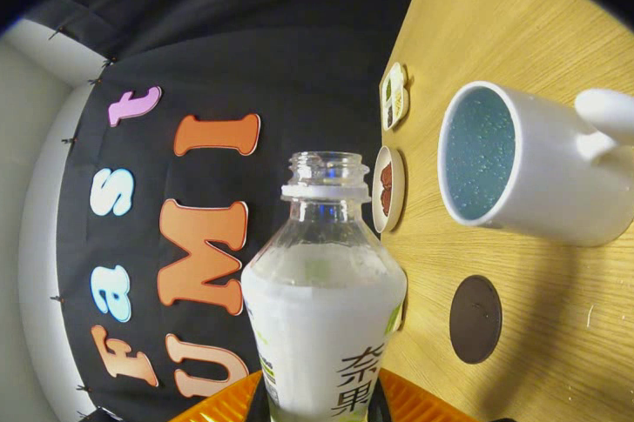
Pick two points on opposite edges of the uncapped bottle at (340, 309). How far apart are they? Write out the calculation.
True size ~ 5.4 cm
Edges: (252, 327), (406, 297)
Size in the image = sqrt((406 - 252)**2 + (327 - 297)**2) = 157 px
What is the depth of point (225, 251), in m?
0.763
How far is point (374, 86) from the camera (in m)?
0.740
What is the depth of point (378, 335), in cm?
9.3
